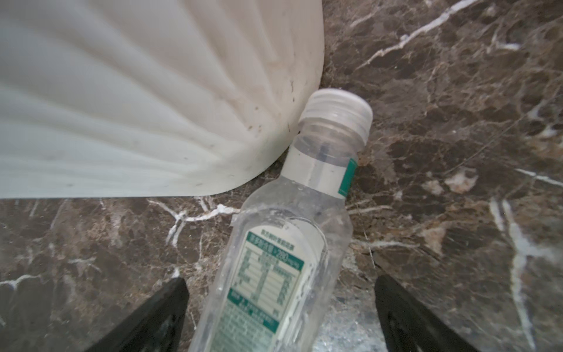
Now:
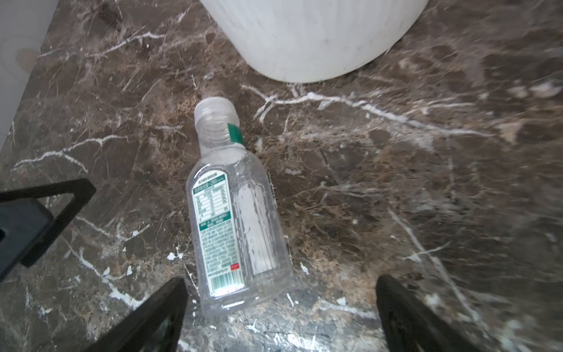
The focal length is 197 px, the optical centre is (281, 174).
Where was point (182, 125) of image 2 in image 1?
[95, 256]
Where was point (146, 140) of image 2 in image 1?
[61, 279]
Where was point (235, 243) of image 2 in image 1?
out of view
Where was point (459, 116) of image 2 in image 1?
[378, 223]
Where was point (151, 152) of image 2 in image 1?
[67, 294]
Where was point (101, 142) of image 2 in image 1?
[15, 284]
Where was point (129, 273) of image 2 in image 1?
out of view
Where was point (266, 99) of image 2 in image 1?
[176, 217]
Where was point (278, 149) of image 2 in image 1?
[197, 281]
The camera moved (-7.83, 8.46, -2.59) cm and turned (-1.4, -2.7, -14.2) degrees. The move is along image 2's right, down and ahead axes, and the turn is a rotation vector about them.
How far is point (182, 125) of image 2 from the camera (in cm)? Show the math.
In image 1: (95, 256)
Lens distortion: small
With the camera's turn undone = (95, 256) rotated by (1.4, 2.7, 14.2) degrees = (100, 203)
Shift in x = 100 - 182 = -82 px
Pixels from centre = 100 - 281 = -181 px
Depth = (focal length × move right - pixels from centre × move ahead) / shift = (197 × (-7.83) - (-181) × (-2.59)) / (-82) = (-1542.51 - 468.79) / (-82) = -2011.3 / (-82) = 24.5 cm
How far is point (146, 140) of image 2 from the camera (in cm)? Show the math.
In image 1: (61, 279)
Lens distortion: small, but non-square pixels can throw off triangulation
Depth by eye ≈ 26.3 cm
